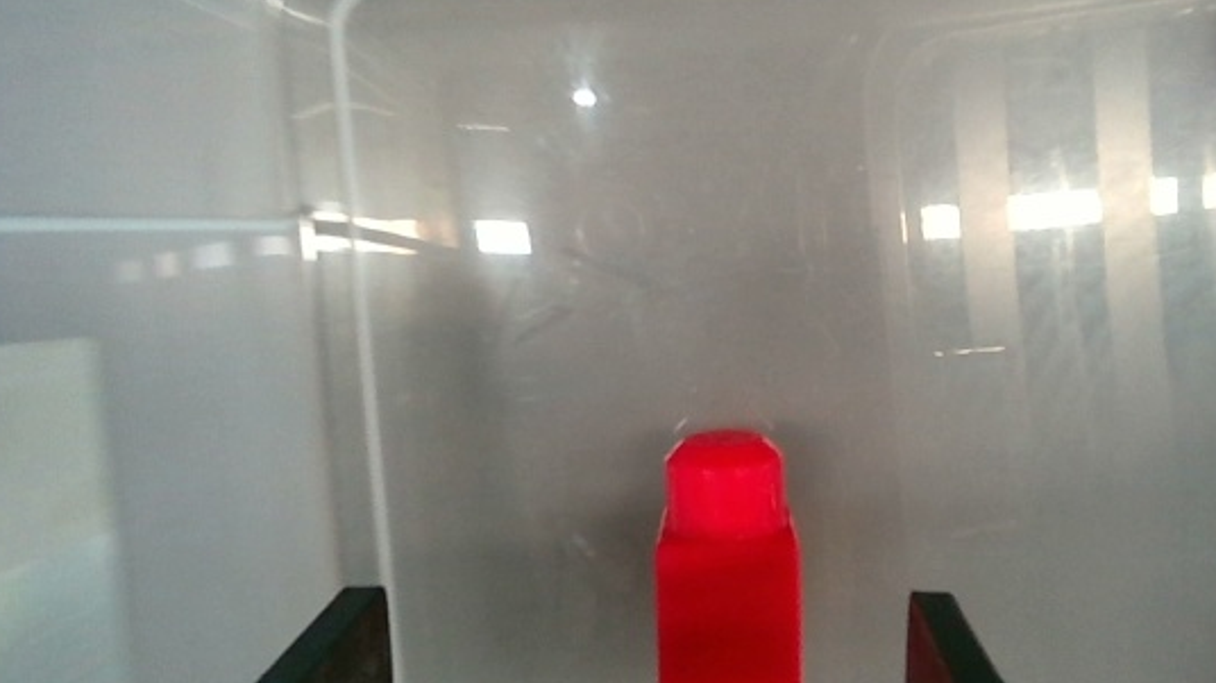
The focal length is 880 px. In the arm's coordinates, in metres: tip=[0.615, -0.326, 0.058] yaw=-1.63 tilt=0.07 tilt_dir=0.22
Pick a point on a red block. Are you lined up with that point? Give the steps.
Red block: at (729, 582)
Going straight down, the gripper lands at: (656, 608)
Gap right in the image ≈ 0.016 m
Gap up in the image ≈ 0.006 m
Image right, in the arm's axes = (cos(yaw), sin(yaw)) = (cos(-1.63), sin(-1.63)) = (-0.059, -0.998)
Image up, in the arm's axes = (-sin(yaw), cos(yaw)) = (0.998, -0.059)
Move = gap right × image right + gap up × image up = 0.016 × (-0.059, -0.998) + 0.006 × (0.998, -0.059) = (0.005, -0.016) m
Target = tip + move = (0.615, -0.326) + (0.005, -0.016) = (0.620, -0.342) m
Length of the move = √(0.005² + (-0.016)²) = 0.017 m
Lined up (within 0.02 m)? 0.017 < 0.02, so yes
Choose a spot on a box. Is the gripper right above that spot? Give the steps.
Box: at (541, 348)
Going straight down, the gripper lands at: (656, 608)
Gap right in the image ≈ -0.031 m
Gap up in the image ≈ 0.052 m
Image right, in the arm's axes = (cos(yaw), sin(yaw)) = (cos(-1.63), sin(-1.63)) = (-0.059, -0.998)
Image up, in the arm's axes = (-sin(yaw), cos(yaw)) = (0.998, -0.059)
Move = gap right × image right + gap up × image up = -0.031 × (-0.059, -0.998) + 0.052 × (0.998, -0.059) = (0.054, 0.028) m
Target = tip + move = (0.615, -0.326) + (0.054, 0.028) = (0.669, -0.298) m
Length of the move = √(0.054² + 0.028²) = 0.061 m
Lined up (within 0.02 m)? 0.061 ≥ 0.02, so no
